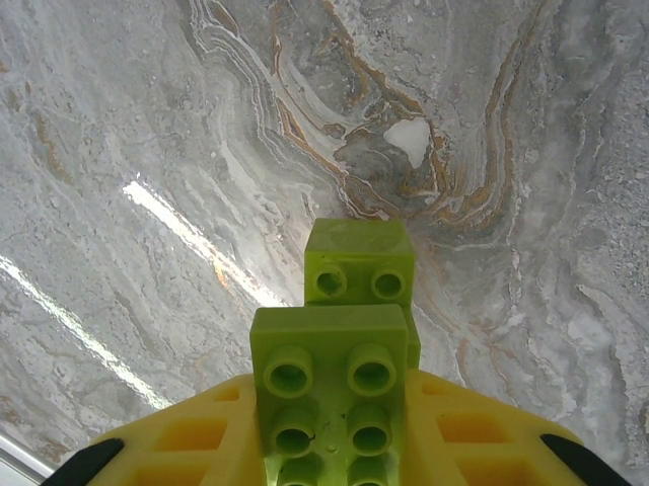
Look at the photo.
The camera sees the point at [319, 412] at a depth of 3.2 inches.
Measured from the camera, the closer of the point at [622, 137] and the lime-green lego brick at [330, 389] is the lime-green lego brick at [330, 389].
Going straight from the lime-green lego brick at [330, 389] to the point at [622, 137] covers 6.7 inches.
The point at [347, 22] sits 6.4 inches from the camera.
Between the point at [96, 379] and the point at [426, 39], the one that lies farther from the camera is the point at [96, 379].
